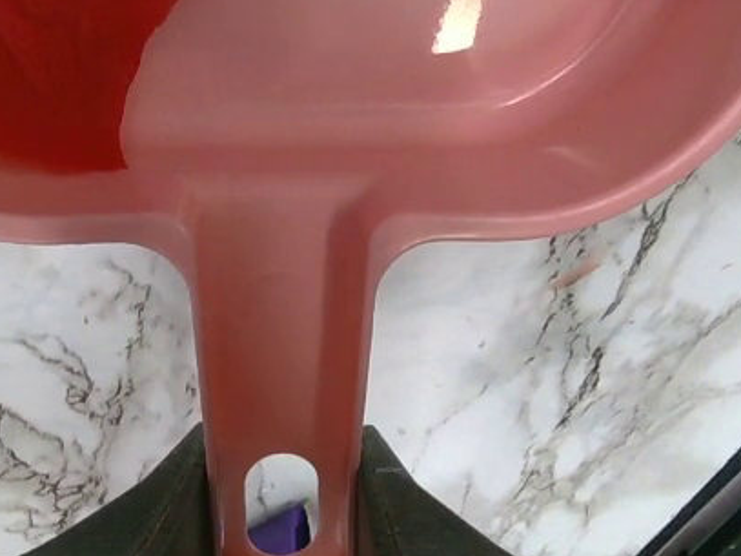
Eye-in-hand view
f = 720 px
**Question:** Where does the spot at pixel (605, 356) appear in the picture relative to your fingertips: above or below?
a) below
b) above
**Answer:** b

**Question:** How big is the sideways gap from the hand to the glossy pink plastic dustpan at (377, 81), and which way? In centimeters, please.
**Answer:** Right by 1.6 centimeters.

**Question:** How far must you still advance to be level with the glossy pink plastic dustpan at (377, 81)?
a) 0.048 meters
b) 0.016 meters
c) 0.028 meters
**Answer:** c

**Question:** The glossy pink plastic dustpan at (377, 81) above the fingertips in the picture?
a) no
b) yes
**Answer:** b

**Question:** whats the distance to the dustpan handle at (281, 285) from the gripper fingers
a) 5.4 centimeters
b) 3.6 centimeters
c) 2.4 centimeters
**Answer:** a

